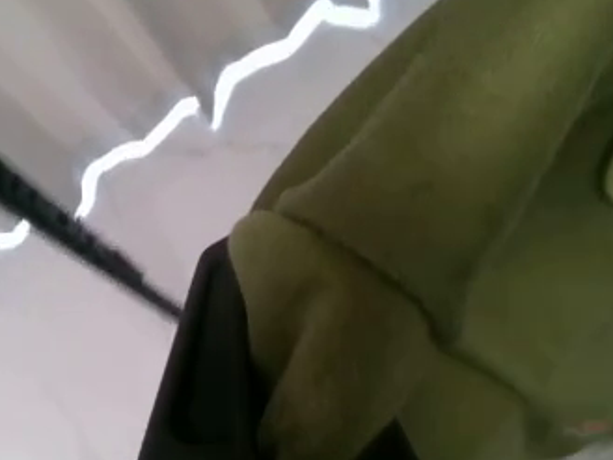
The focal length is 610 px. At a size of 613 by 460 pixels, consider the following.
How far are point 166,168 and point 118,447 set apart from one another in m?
0.654

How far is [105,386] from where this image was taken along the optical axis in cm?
120.9

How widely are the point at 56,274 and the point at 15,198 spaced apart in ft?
2.983

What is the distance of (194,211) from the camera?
1.353 meters

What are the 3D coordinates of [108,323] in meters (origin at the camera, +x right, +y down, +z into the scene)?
(-0.435, 0.206, 1.280)

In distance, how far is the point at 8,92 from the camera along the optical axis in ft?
3.955

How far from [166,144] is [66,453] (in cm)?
75.4

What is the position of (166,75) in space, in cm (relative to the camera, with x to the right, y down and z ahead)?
(-32.0, -35.2, 137.2)

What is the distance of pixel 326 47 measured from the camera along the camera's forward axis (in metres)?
1.453

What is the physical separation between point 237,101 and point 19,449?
36.96 inches

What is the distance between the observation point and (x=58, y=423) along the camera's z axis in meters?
1.199

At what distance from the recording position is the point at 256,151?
1376 millimetres

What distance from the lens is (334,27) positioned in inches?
58.02

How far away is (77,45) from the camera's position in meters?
1.226

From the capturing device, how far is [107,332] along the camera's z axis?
1.271m

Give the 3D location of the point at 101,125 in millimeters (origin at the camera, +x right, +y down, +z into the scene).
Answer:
(-488, -250, 1405)
